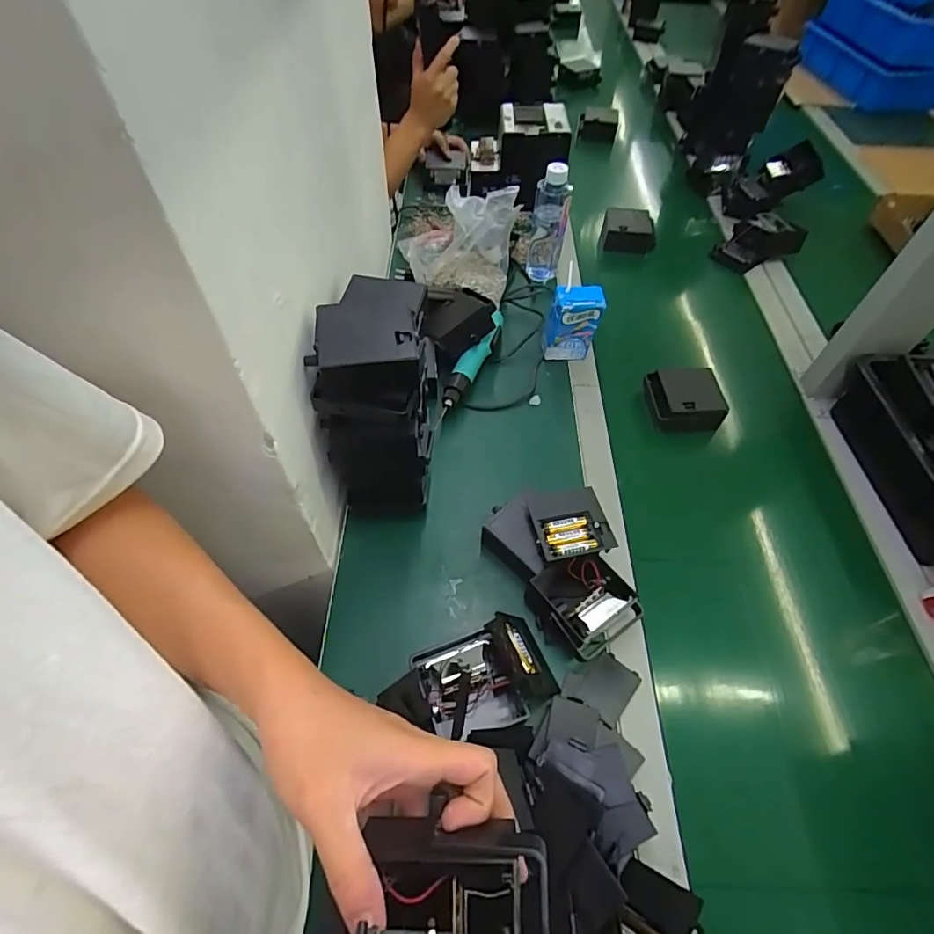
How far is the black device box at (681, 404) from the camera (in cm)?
73.4
